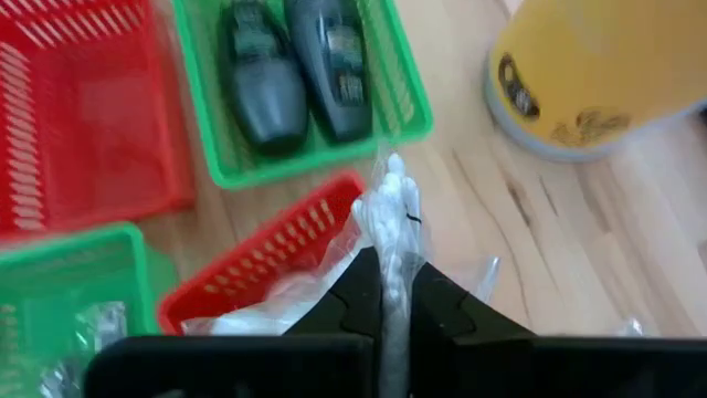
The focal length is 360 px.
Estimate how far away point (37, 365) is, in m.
0.201
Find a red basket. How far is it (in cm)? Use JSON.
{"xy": [229, 286], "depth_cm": 18.1}
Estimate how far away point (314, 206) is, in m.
0.173
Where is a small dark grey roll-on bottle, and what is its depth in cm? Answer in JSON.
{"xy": [325, 25], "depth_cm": 20.4}
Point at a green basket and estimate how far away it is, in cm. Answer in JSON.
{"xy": [396, 123], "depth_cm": 21.8}
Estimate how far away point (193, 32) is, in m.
0.190
